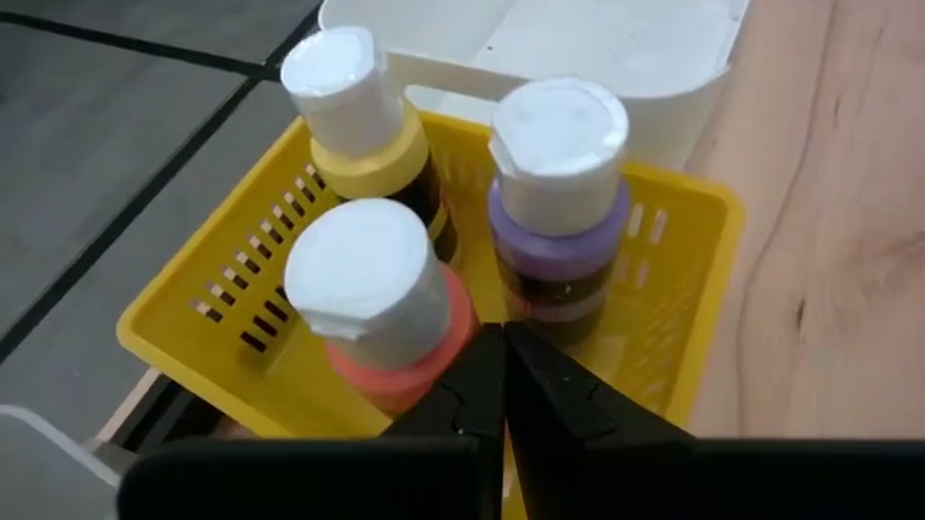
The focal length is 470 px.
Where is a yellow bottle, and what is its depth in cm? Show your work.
Position in the image: (370, 150)
Edges: (319, 172), (423, 131)
Apparent size = √((423 - 319)² + (172 - 131)²) = 112 px
True size ≈ 3.1 cm
Distance from the camera = focal length × true size / apparent size = 470 × 3.1 / 112 = 13.0 cm
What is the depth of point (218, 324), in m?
0.163
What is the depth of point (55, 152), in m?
1.775
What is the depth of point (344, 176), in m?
0.128
